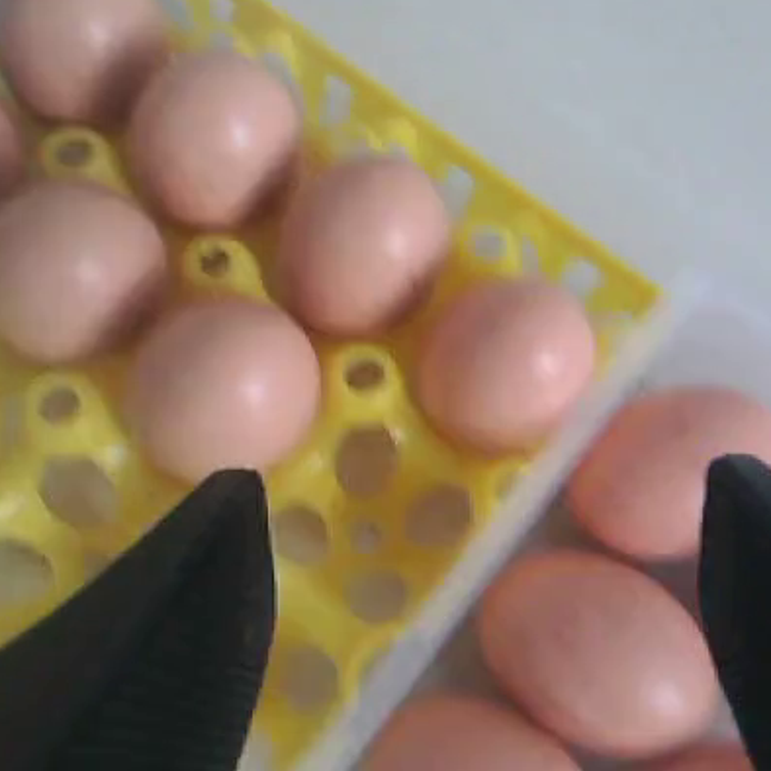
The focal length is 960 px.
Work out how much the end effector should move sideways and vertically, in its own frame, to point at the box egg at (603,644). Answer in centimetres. 2.9 to the right and 8.3 down
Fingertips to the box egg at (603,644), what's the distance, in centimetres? 11.4
